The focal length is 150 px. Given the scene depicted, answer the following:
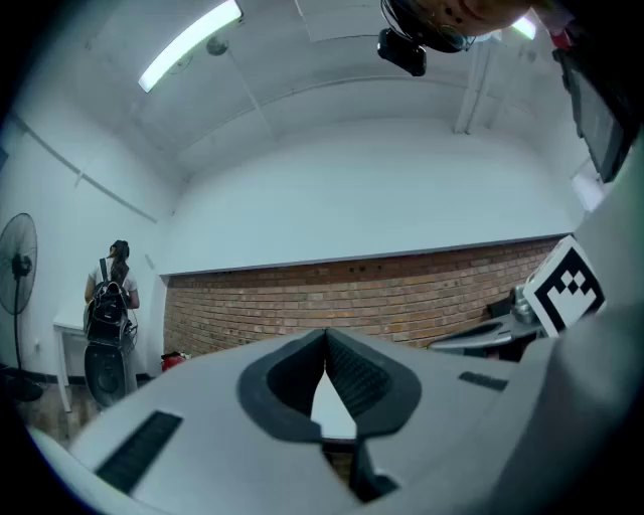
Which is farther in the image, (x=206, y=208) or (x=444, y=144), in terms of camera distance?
(x=206, y=208)

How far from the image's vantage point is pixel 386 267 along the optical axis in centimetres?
97.3

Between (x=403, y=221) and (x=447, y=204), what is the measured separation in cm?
39.2

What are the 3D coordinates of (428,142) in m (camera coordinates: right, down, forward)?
(1.000, -1.097, 1.069)

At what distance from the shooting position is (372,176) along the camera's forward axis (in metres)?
1.065

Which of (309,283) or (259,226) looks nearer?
(309,283)

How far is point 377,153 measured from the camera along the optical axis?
3.724ft

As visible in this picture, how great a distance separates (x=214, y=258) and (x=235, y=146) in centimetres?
156.5

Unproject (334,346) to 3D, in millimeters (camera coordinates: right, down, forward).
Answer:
(8, 61, 95)

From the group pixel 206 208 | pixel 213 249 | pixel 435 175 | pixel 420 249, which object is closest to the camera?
pixel 420 249

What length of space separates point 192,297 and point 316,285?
1.351 m

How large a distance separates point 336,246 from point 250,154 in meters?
1.691

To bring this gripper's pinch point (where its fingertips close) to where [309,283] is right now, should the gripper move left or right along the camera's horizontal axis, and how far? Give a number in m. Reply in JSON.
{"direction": "left", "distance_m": 0.105}

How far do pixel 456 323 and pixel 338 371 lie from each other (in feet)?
3.716

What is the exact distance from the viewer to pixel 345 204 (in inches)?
40.72

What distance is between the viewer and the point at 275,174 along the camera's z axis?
51.62 inches

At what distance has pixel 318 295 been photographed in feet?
3.322

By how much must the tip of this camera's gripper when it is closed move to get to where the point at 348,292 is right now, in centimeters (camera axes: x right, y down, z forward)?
(15.9, 17.9, 86.5)

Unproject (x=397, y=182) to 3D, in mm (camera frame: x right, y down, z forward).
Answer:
(559, -559, 1004)

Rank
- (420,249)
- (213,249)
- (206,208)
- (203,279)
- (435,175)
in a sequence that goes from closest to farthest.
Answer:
(420,249)
(435,175)
(213,249)
(203,279)
(206,208)

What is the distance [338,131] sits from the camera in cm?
134.8

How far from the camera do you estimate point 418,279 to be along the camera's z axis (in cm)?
90.1

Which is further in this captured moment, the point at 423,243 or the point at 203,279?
the point at 203,279

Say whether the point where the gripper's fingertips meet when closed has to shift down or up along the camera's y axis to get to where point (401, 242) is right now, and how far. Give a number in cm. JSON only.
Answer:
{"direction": "up", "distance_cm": 14.0}

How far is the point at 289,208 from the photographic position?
112.9 cm

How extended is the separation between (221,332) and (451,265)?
1.857 metres

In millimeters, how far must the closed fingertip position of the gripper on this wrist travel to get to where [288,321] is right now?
1003
